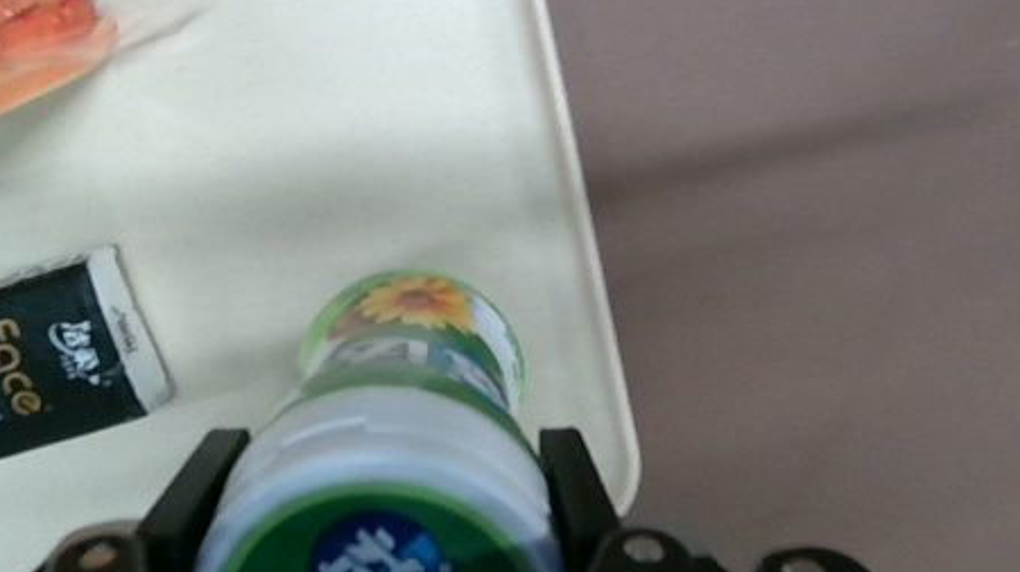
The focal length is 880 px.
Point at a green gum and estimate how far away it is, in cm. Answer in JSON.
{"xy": [381, 514], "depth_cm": 11.4}
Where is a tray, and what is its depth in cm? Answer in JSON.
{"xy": [367, 57], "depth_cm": 28.0}
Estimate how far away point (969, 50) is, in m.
0.284
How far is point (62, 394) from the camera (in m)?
0.269
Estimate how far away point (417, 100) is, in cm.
28.3
